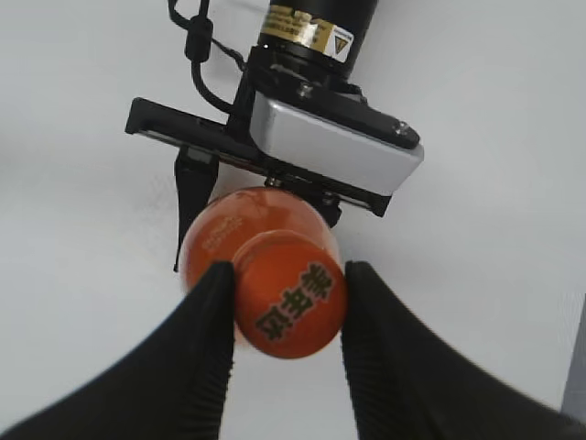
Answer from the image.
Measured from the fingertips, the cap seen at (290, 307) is 0.015 meters away.
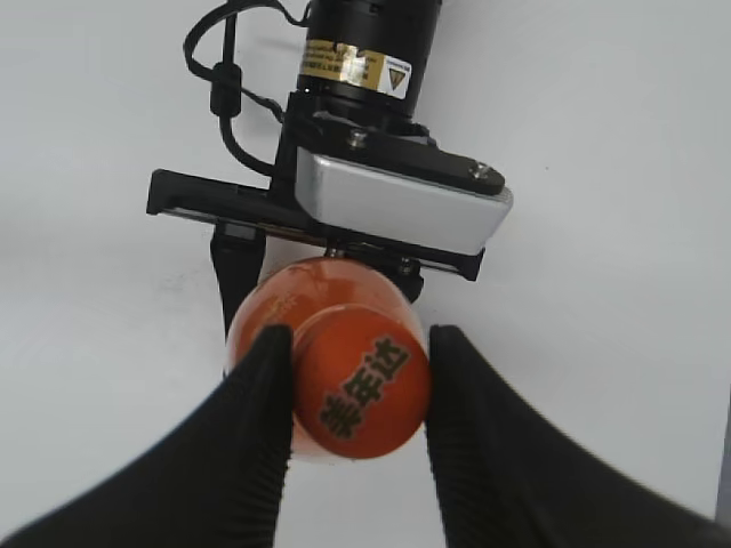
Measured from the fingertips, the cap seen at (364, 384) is 0.013 meters away.
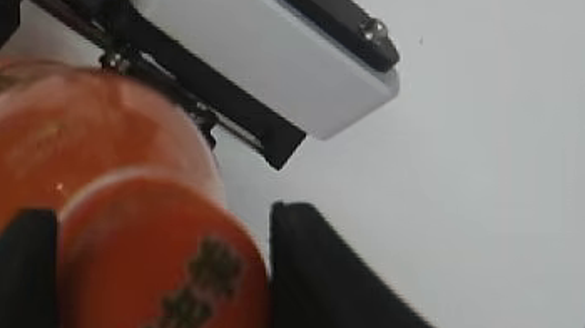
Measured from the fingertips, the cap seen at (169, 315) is 0.011 meters away.
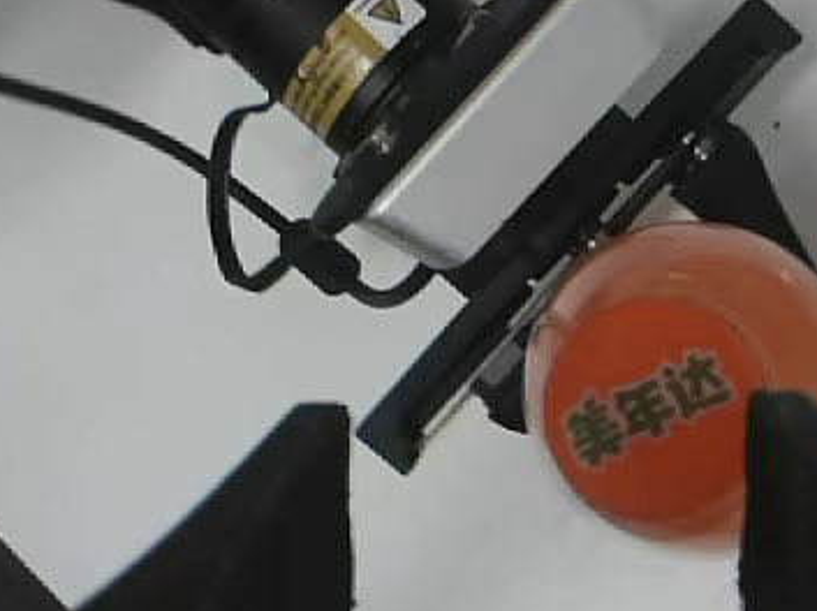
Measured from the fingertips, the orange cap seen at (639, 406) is 0.053 meters away.
